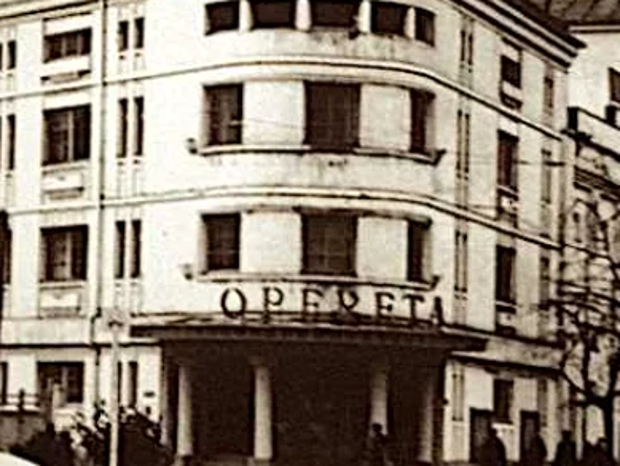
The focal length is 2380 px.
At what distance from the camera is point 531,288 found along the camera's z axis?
46992mm

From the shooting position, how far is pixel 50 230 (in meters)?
43.4

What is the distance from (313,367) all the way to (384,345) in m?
1.36

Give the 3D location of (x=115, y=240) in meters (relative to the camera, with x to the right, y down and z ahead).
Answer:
(-3.49, 0.13, 42.78)

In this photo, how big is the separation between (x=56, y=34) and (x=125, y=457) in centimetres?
1237

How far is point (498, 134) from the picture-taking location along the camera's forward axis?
145 ft

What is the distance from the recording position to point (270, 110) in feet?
137

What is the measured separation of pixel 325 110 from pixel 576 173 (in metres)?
7.72

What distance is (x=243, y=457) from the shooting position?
136ft

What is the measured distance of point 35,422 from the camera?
3972cm

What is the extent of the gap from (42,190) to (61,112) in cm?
146

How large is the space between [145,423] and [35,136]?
9.87 metres

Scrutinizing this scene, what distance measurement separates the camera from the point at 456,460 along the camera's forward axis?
44040 mm

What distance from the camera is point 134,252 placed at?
42.5 m

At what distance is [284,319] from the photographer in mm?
41162

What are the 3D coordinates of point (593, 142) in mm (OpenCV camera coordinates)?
(5787, -1838, 48786)

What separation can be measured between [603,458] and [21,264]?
11.2 m

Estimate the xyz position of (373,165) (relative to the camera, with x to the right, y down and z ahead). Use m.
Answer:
(1.12, -1.19, 42.06)
